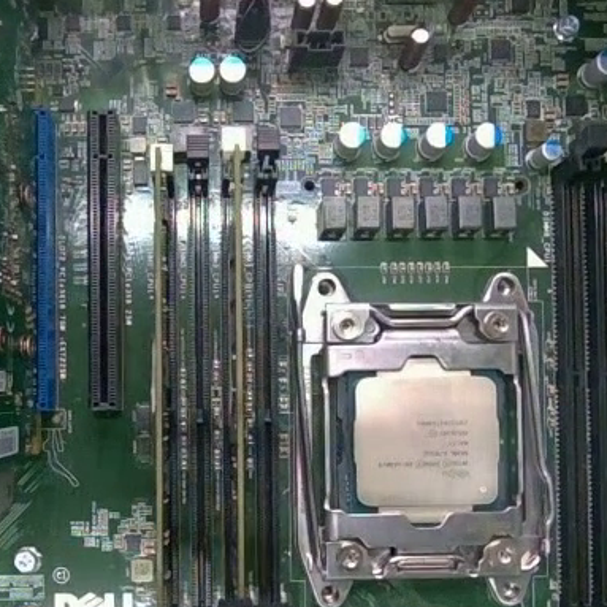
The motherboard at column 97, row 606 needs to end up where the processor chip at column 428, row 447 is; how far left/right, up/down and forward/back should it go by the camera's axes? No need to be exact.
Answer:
0.10 m to the right, then 0.05 m up, then 0.01 m back
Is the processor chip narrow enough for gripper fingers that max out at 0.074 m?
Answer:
yes
